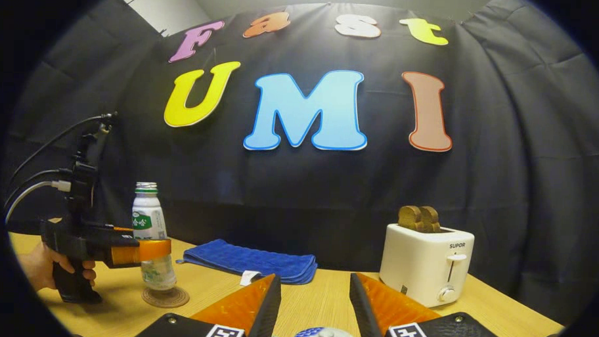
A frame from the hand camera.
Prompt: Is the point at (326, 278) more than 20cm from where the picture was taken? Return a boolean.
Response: True

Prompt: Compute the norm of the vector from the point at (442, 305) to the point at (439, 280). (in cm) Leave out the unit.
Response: 9.2

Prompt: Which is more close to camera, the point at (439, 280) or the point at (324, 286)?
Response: point at (439, 280)

